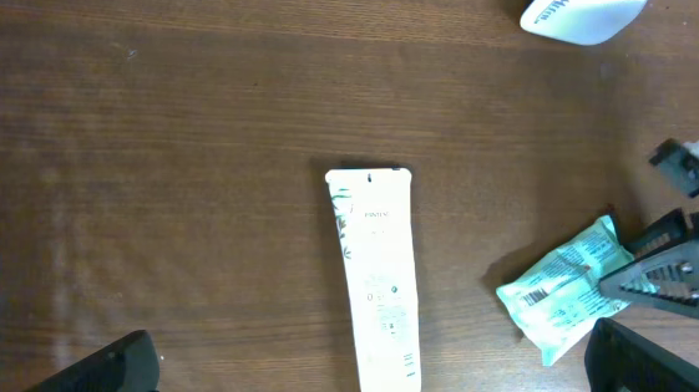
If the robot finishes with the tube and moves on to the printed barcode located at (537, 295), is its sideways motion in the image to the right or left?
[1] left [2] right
[2] right
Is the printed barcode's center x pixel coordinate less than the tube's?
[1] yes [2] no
[2] no
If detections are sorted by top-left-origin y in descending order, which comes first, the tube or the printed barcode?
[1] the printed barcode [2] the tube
[1] the printed barcode
